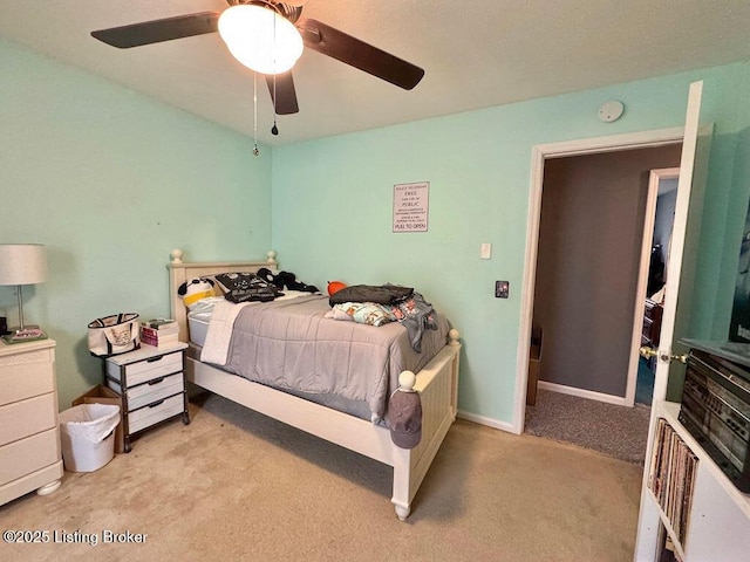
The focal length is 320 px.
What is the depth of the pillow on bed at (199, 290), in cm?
248.6
